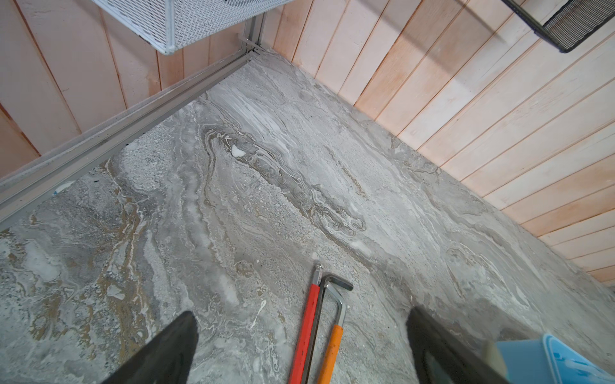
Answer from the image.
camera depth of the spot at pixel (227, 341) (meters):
0.209
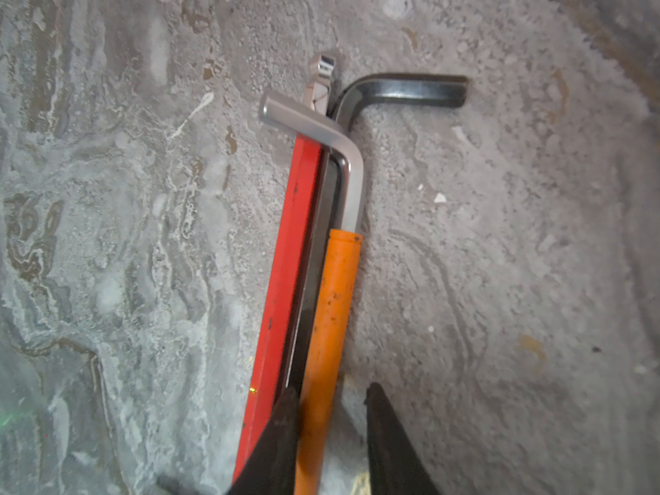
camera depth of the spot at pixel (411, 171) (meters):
0.099
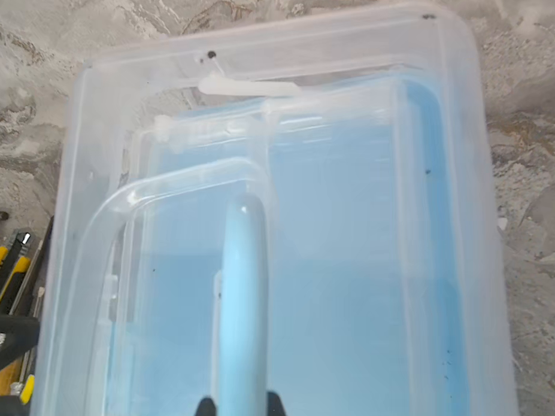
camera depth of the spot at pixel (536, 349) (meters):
0.213
